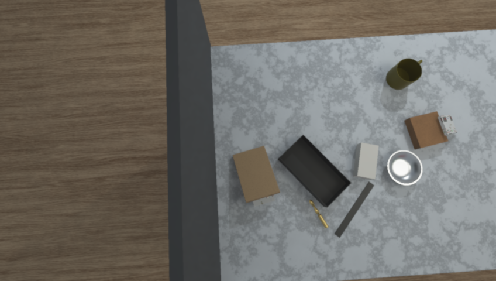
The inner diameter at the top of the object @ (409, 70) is 0.078 m.
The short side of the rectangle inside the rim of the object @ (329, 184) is 0.103 m.
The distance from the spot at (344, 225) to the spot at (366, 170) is 0.185 m.
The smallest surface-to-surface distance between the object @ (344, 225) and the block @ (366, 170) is 0.007 m.
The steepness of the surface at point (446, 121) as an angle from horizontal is 32 deg.
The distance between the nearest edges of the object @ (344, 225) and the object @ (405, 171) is 0.056 m.
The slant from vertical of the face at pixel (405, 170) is 90 deg.
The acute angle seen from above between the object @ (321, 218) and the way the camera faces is 32 deg.
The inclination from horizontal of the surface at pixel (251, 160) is 16 deg.
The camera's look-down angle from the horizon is 80 deg.
